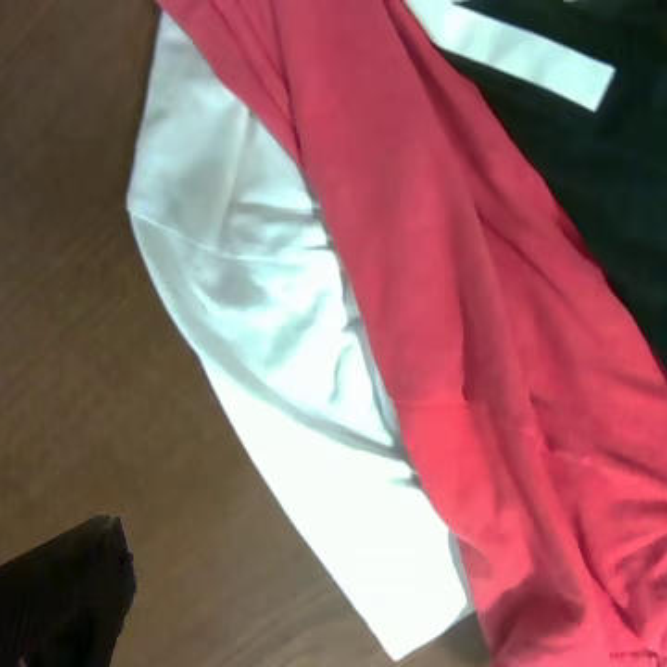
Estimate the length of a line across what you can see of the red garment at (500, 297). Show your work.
Actual size: about 8.6 cm
Opposite edges: (376, 361), (584, 255)
Apparent size = sqrt((584 - 376)^2 + (361 - 255)^2) = 233 px
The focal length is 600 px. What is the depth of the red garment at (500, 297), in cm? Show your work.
Distance = focal length * actual size / apparent size = 600 * 8.6 / 233 = 22.1 cm
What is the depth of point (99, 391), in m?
0.259
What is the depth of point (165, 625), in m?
0.274
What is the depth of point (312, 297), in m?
0.236
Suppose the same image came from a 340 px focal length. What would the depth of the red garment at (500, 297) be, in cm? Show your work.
Distance = focal length * actual size / apparent size = 340 * 8.6 / 233 = 12.5 cm
